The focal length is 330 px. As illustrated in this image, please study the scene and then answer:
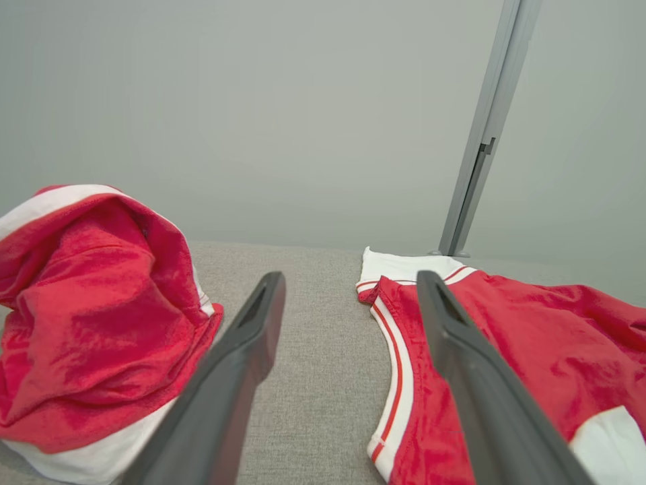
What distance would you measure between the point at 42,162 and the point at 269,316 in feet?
2.586

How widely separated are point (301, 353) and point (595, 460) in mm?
198

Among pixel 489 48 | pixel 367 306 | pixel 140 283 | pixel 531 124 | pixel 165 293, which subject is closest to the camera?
pixel 140 283

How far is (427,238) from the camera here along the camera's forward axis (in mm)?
743

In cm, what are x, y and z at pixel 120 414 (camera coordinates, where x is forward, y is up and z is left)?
(18.2, -9.2, 10.8)

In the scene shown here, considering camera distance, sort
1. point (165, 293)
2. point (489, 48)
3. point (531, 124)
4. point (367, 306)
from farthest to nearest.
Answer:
1. point (531, 124)
2. point (489, 48)
3. point (367, 306)
4. point (165, 293)

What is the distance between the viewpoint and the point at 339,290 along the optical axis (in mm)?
343

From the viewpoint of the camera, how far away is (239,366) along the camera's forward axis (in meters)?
0.072

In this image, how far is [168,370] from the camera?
200 millimetres

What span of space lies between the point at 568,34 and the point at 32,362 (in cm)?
83.7

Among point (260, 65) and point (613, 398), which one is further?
point (260, 65)

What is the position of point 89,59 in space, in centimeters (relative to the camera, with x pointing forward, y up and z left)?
(58.7, 30.4, 38.7)

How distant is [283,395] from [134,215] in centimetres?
15.2

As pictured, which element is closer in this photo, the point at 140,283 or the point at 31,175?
the point at 140,283

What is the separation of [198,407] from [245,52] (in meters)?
0.639

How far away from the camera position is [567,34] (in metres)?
0.562

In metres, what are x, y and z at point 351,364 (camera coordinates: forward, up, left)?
(0.249, -0.093, -0.022)

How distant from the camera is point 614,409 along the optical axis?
0.188 metres

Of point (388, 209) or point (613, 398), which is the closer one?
point (613, 398)

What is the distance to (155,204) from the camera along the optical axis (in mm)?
700

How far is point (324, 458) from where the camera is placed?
0.186 metres

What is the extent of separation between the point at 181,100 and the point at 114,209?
0.479 meters

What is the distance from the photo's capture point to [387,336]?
27.7 centimetres
